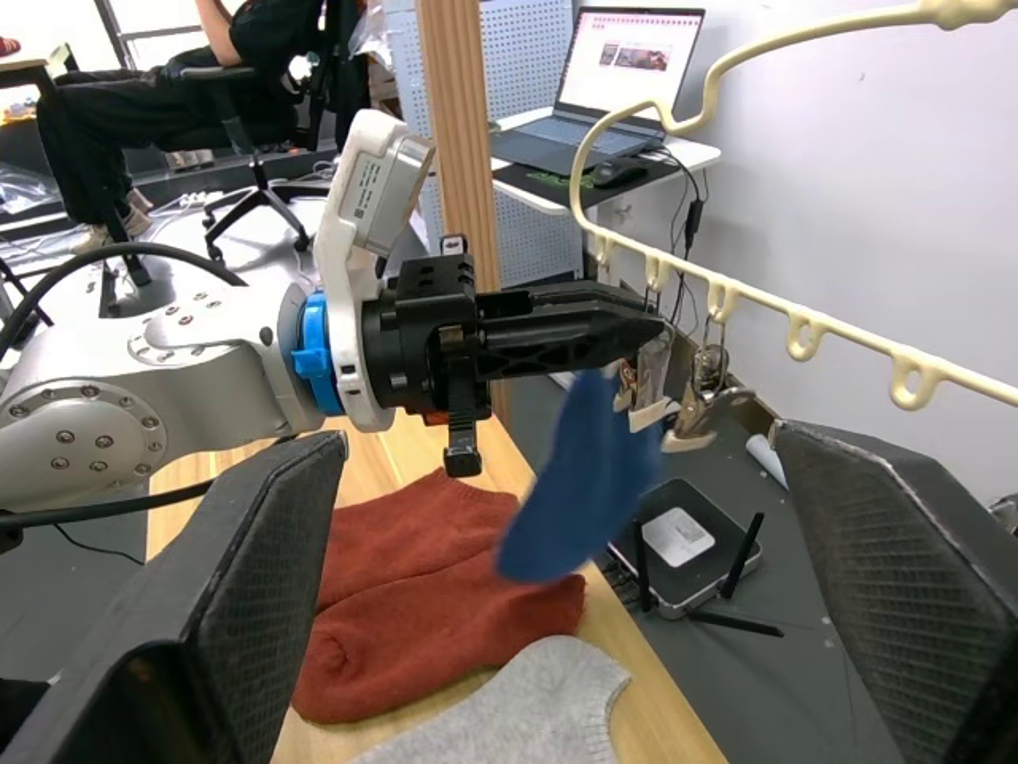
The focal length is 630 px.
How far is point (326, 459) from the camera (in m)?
0.097
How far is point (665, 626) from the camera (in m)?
1.035
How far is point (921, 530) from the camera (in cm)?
6.9
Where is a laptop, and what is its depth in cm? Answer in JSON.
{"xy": [638, 46], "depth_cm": 119.4}
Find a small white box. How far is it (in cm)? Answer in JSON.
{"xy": [676, 541], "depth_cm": 112.3}
